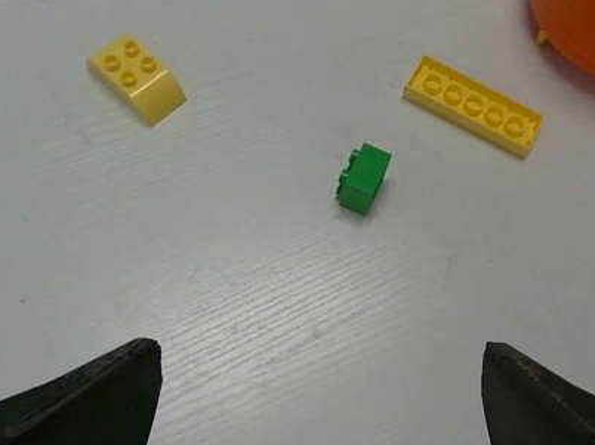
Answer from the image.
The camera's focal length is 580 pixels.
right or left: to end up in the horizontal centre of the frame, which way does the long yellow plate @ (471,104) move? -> left
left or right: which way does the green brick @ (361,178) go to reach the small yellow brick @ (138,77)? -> left
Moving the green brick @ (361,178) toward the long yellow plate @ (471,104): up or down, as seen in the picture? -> up
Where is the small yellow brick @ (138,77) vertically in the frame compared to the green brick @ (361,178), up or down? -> up
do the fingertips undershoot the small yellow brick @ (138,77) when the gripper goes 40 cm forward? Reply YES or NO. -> NO
